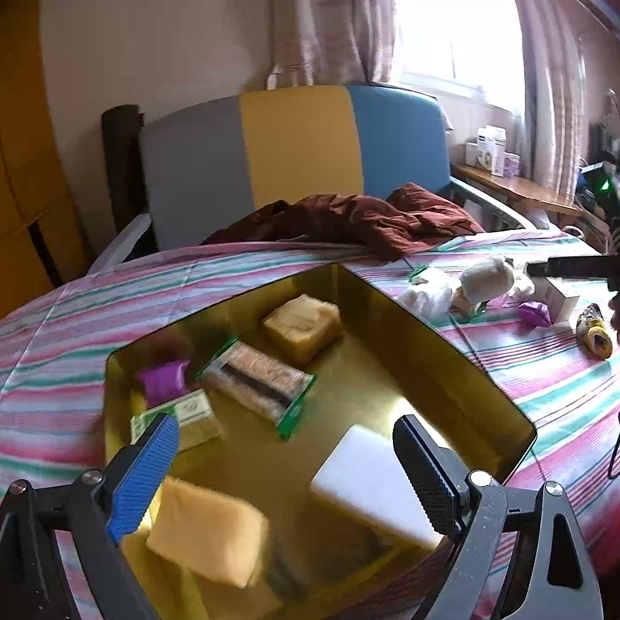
Would it be accurate to say the cracker pack is farther from the camera than the yellow sponge?
Yes
A gripper starting at the camera moves straight at a fixed speed. Which of the purple packet near (163, 382) or the yellow sponge takes less time to reach?
The yellow sponge
To stack the white block near (373, 482) on top of the yellow sponge, which way across the picture must the white block near (373, 482) be moved, left or right?
Left
To stretch a string straight from the camera to one object, which needs the longer string, the purple packet near (163, 382) or the white block near (373, 482)?
The purple packet
